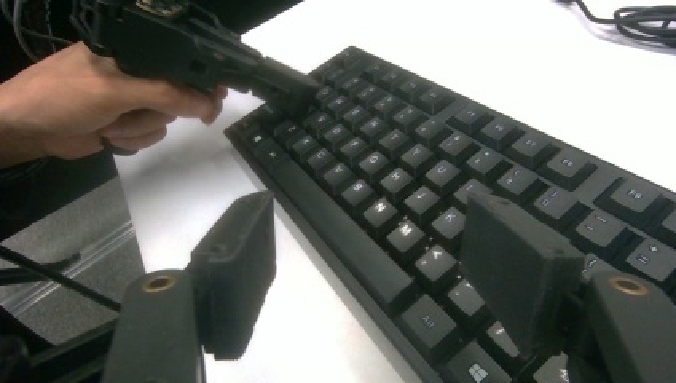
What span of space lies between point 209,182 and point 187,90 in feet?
0.223

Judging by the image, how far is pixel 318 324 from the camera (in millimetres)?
165

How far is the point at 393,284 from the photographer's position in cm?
14.8

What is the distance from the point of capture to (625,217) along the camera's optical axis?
0.461ft

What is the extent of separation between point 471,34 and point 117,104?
270mm

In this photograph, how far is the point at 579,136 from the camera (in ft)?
0.641

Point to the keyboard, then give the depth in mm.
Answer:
[415,182], 180 mm

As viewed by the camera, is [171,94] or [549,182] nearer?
[549,182]

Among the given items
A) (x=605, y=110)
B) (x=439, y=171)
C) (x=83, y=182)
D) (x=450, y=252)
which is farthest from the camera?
(x=83, y=182)

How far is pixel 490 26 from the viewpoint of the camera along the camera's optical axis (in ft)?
0.946

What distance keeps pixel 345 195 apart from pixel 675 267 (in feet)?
0.439

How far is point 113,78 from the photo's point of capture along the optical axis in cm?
20.3

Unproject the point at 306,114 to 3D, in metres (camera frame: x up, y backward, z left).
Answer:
(0.054, -0.240, 0.021)

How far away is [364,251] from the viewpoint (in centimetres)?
16.3

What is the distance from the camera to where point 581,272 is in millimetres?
67

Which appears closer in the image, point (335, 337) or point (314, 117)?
point (335, 337)

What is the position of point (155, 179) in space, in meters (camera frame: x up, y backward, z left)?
(0.009, -0.271, 0.143)
